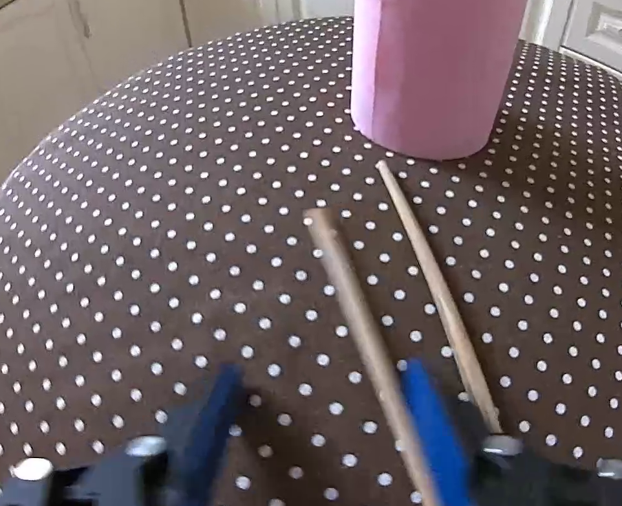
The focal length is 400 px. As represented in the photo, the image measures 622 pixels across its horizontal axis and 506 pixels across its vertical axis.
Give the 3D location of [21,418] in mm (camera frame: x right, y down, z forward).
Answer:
(-108, 59, 110)

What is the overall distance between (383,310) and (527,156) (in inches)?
5.05

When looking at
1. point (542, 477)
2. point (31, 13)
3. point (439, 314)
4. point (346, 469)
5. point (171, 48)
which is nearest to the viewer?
point (542, 477)

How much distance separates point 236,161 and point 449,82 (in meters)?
0.11

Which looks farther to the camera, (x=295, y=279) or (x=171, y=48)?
(x=171, y=48)

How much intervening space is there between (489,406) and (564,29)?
39.37 inches

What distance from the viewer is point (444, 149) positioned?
0.18m

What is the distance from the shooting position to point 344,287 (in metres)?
0.14

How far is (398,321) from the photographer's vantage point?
13.2cm

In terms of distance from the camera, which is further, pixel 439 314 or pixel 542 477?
pixel 439 314

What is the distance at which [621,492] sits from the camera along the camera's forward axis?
0.168ft

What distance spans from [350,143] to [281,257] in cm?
7.7

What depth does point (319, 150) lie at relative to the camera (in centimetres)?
19.2

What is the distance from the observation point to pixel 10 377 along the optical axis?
0.12 m

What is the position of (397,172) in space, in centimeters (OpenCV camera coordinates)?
(4.0, -3.8, 18.0)

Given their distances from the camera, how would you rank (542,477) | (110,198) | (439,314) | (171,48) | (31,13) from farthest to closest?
(171,48)
(31,13)
(110,198)
(439,314)
(542,477)

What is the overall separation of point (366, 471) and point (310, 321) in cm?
5.3

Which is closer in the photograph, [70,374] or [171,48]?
[70,374]

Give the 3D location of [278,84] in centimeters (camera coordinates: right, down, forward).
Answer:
(-2.1, -10.8, 23.8)

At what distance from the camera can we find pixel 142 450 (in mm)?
71

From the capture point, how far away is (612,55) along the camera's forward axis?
2.214 feet

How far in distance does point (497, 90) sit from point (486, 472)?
6.46 inches

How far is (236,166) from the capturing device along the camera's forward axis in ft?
0.62
